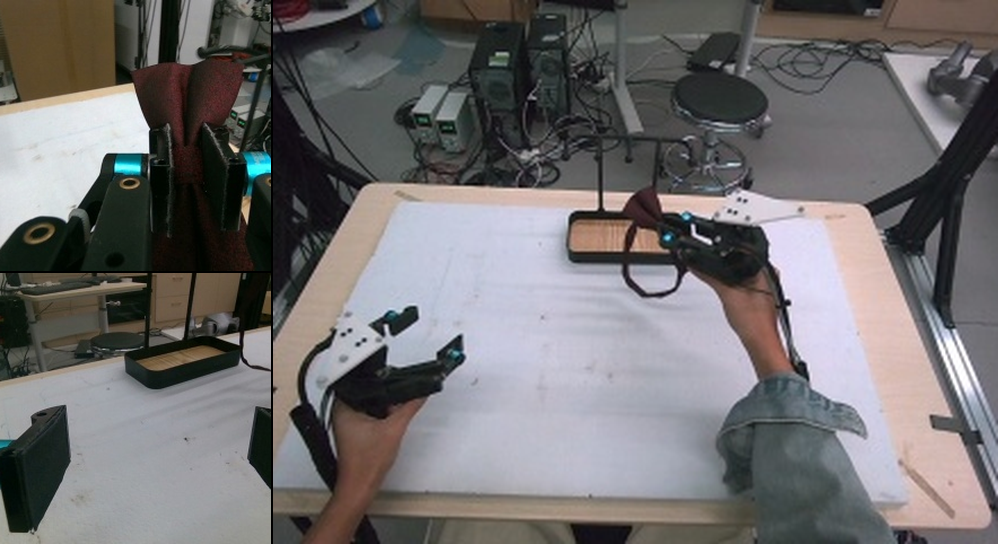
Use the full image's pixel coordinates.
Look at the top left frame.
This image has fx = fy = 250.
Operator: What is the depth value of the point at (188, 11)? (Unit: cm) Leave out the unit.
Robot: 210.5
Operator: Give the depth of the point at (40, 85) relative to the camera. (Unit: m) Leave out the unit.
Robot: 1.849
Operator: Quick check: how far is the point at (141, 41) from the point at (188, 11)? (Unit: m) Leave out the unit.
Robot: 1.155
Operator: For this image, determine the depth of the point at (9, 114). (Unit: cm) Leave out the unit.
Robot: 53.2
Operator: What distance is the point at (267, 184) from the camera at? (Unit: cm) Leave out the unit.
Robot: 6.4
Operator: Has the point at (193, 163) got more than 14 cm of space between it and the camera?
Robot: nope
